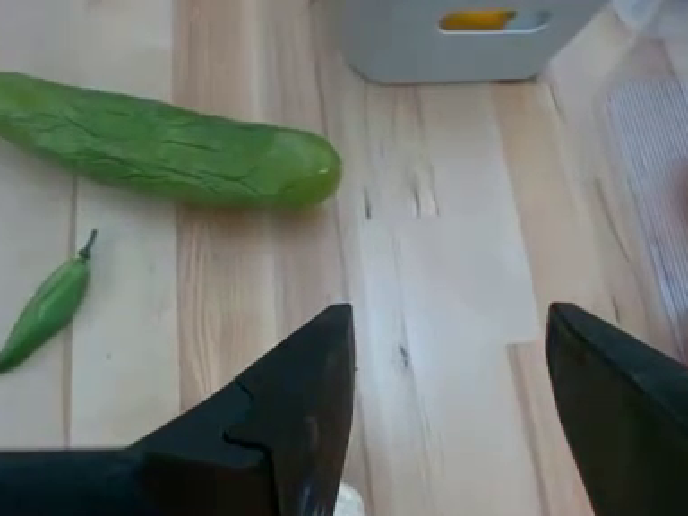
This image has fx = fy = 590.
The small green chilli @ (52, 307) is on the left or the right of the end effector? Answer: left
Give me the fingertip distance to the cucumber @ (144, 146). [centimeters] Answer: 19.1 centimetres
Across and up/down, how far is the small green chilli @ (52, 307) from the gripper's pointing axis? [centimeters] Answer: left 15.5 centimetres / down 6.0 centimetres
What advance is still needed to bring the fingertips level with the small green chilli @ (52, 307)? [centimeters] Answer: 12.2 centimetres
